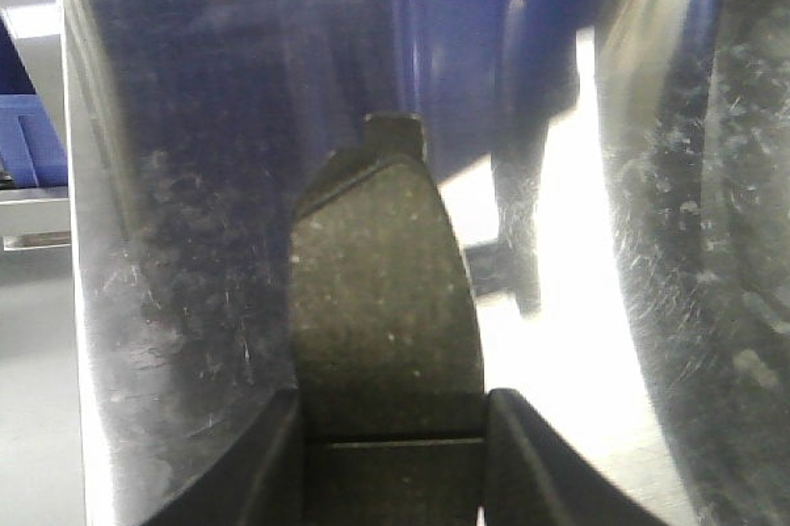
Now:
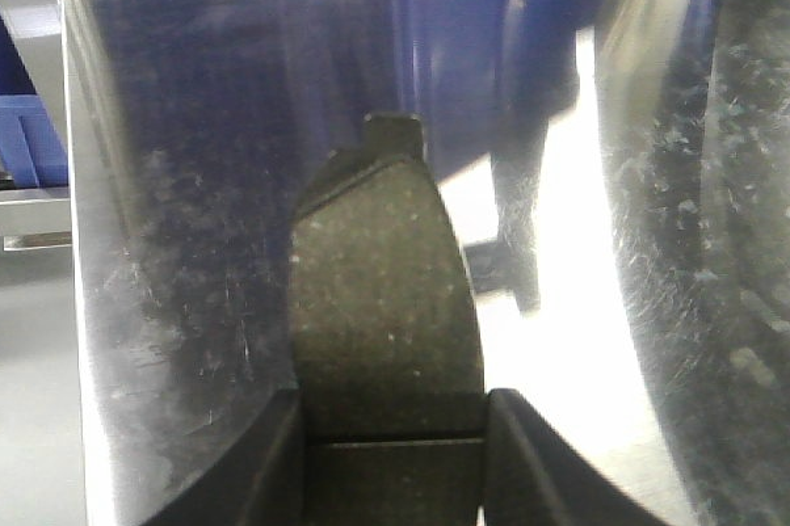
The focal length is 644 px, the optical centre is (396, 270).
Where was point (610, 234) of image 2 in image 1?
[612, 235]
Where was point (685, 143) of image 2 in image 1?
[687, 144]
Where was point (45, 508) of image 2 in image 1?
[44, 509]
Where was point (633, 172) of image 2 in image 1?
[635, 173]
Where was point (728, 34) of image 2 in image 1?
[730, 35]
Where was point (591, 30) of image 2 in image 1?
[591, 30]
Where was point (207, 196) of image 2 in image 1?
[207, 197]
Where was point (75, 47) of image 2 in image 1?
[74, 48]
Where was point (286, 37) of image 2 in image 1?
[286, 37]
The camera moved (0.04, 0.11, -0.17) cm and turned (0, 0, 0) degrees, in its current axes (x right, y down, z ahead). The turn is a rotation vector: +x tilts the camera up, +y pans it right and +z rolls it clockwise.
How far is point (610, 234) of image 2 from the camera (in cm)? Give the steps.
In image 1: (612, 235)
Lens distortion: small
With the camera's turn undone = (612, 235) rotated by (0, 0, 0) degrees = (612, 235)
Parallax in x = 612 - 610 = 2 px, too small to triangulate
Estimated depth ~ 34.9 cm
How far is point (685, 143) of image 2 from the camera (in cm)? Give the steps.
In image 1: (687, 144)
Lens distortion: small
With the camera's turn undone = (687, 144) rotated by (0, 0, 0) degrees = (687, 144)
Parallax in x = 687 - 685 = 2 px, too small to triangulate
Estimated depth ~ 38.9 cm
